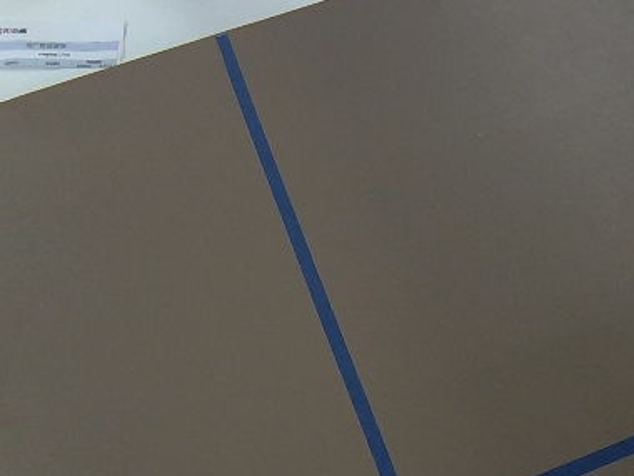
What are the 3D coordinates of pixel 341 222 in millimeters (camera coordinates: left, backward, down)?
(-17, -553, -11)

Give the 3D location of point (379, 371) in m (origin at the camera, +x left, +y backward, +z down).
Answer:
(-0.041, -0.507, 0.088)

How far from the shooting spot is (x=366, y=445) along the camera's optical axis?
488 mm

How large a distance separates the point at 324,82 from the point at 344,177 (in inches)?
3.30

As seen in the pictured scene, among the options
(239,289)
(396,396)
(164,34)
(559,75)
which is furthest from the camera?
(164,34)

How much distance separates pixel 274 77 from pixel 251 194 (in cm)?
10.1

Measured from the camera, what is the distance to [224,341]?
0.524 meters

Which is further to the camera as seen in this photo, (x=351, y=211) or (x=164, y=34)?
(x=164, y=34)

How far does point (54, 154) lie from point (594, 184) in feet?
1.303

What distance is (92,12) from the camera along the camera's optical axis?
2.530 feet

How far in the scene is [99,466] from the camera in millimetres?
497

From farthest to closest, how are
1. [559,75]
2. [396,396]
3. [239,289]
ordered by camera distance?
[559,75] → [239,289] → [396,396]

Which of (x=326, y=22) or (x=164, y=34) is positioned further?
(x=164, y=34)

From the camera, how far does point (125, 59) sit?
745 millimetres

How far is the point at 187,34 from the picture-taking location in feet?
2.472

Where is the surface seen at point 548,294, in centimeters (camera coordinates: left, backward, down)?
(-15.8, -51.9, 3.9)

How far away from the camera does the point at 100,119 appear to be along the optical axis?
0.604 meters

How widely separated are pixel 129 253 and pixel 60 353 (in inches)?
3.23

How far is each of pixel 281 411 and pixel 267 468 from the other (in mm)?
37

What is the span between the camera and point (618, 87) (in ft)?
1.905

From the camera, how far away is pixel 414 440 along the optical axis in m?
0.487

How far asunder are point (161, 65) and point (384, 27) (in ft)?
0.580

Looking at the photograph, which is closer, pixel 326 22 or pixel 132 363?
pixel 132 363
